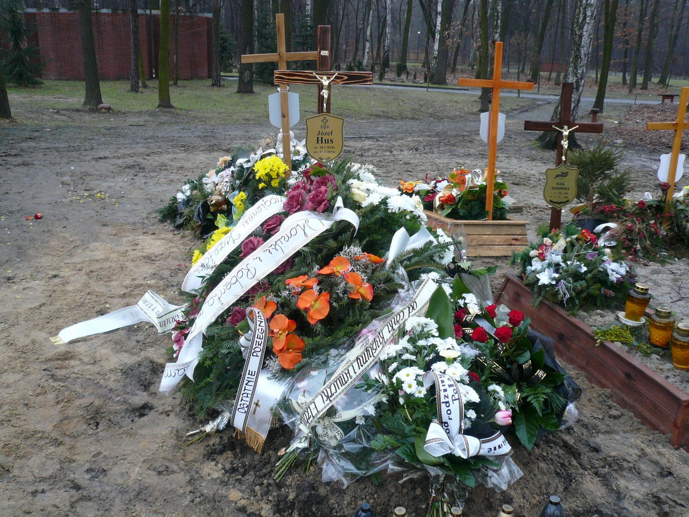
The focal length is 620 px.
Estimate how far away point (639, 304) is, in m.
3.087
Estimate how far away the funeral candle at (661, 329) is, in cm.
286.0
